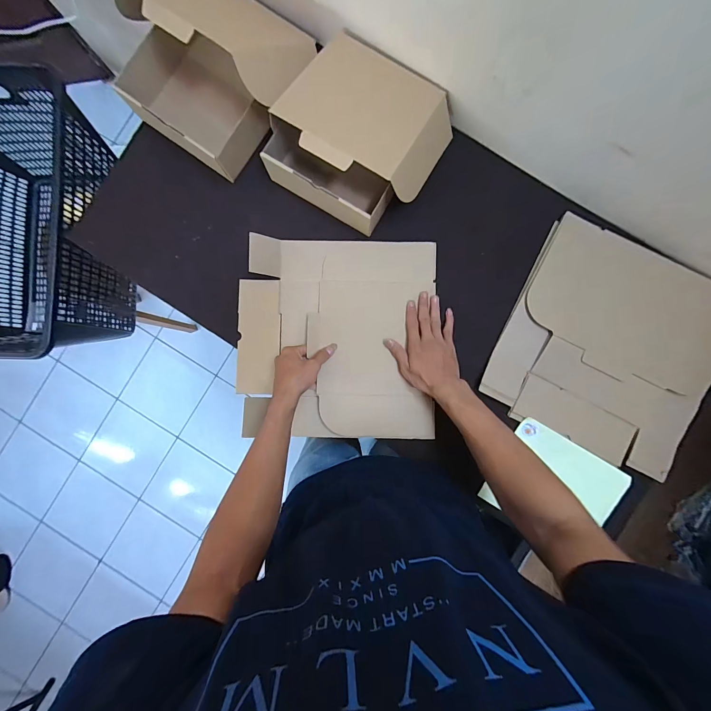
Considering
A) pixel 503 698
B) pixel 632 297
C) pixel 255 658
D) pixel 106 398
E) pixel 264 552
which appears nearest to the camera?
pixel 503 698

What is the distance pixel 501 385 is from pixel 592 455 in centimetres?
19.5

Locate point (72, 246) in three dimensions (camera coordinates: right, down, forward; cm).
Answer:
(-56.2, -21.6, 63.9)

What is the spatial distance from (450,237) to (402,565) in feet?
1.664

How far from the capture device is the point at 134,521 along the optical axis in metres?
1.398

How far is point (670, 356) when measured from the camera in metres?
0.541

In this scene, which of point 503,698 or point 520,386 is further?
point 520,386

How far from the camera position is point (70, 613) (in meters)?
1.368

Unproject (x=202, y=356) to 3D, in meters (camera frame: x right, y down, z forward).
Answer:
(-0.662, 0.003, 1.389)

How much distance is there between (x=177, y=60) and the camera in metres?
0.594

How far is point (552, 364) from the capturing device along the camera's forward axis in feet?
1.820

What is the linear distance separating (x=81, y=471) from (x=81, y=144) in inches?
51.96

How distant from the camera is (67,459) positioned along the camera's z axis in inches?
53.56

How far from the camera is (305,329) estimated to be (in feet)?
1.860

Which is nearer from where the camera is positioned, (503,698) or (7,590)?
(503,698)

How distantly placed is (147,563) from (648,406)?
187.7 centimetres

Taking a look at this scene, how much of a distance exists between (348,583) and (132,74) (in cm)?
79.3

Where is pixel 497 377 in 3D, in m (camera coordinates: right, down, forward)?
(0.247, 0.038, 0.560)

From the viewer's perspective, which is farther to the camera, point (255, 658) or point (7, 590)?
point (7, 590)

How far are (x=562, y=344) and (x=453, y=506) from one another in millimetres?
344

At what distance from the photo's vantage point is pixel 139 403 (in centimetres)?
141.1

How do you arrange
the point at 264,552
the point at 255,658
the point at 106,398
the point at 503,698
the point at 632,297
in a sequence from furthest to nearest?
the point at 106,398, the point at 632,297, the point at 264,552, the point at 255,658, the point at 503,698

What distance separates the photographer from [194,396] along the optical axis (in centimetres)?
142.5
